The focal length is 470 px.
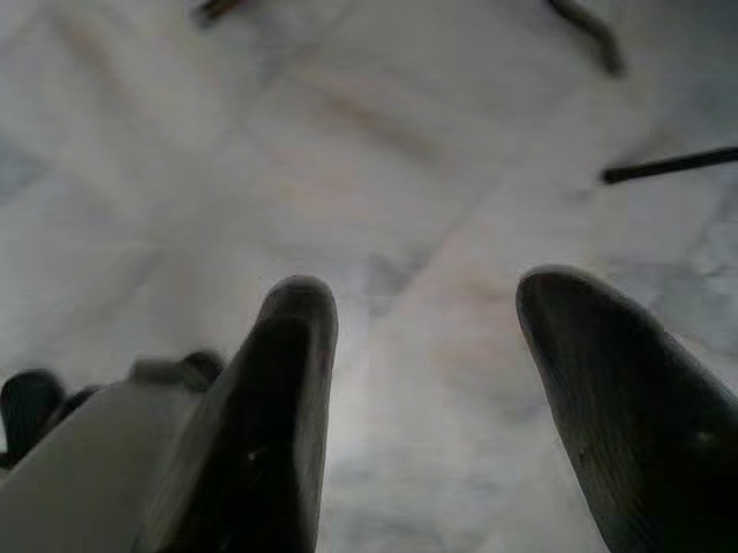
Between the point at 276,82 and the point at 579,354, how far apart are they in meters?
0.645

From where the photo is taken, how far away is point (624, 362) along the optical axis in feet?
0.222

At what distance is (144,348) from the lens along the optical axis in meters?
0.576

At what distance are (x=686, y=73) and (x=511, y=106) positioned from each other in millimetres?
329

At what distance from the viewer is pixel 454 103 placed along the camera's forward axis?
2.364ft

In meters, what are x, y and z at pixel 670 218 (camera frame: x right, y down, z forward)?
(0.484, -0.089, 0.756)

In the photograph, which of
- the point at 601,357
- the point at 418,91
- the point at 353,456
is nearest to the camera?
the point at 601,357

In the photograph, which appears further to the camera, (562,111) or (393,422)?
(562,111)

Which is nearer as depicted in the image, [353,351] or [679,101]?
[353,351]

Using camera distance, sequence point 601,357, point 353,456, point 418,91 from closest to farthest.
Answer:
point 601,357 → point 353,456 → point 418,91

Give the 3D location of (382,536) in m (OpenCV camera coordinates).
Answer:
(0.010, 0.339, 0.591)

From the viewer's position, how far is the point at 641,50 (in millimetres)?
782

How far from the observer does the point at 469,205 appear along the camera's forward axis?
2.197 feet

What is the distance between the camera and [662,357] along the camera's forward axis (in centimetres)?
6.6

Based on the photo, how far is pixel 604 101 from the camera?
76.4 cm

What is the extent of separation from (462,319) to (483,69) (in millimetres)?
408

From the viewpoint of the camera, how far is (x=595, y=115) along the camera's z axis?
0.759 meters

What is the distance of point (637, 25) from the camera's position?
0.782 metres

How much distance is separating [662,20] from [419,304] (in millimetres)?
662

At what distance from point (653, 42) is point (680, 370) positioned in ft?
3.064

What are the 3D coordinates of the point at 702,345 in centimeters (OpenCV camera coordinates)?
(51.1, 11.3, 72.1)

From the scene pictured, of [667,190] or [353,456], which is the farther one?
[667,190]

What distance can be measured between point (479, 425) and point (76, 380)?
515 millimetres
